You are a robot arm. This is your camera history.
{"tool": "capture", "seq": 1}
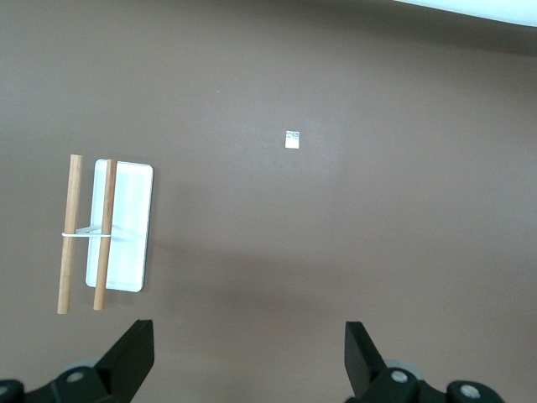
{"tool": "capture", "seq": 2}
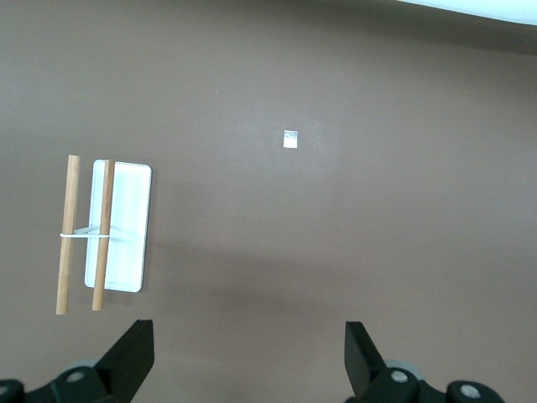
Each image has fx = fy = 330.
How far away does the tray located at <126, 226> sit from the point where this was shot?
0.604 meters

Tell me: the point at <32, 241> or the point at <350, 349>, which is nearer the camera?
The point at <350, 349>

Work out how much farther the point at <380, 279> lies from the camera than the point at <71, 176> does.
0.144 meters

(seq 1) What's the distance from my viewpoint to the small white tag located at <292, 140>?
0.601 meters

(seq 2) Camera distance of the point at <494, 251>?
0.612 meters

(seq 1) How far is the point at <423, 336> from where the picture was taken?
0.622 meters

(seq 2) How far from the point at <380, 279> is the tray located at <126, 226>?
0.489 meters

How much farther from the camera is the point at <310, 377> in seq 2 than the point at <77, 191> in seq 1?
0.150 meters

